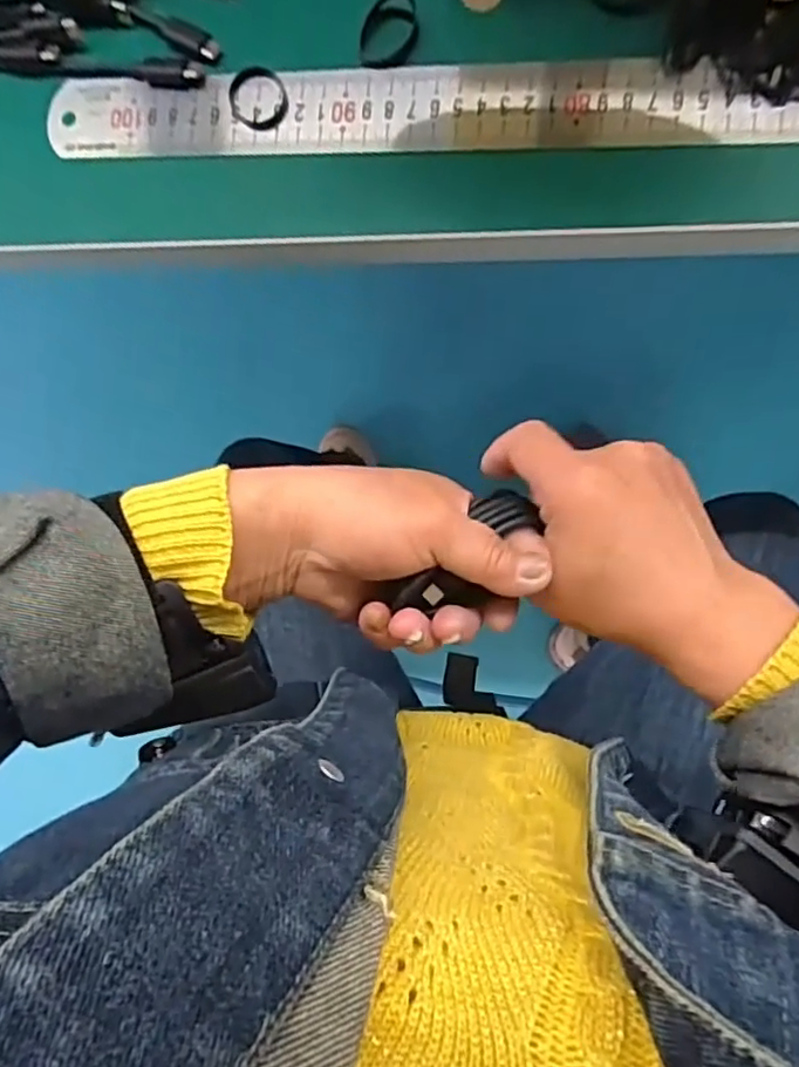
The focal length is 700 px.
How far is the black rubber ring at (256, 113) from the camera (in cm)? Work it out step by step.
Endpoints: (258, 66), (258, 133)
Physical size ~ 3.0 cm
Size in the image = 133 - 66 = 67 px
Distance = focal length * physical size / size in the image = 700 * 3.0 / 67 = 31.3 cm
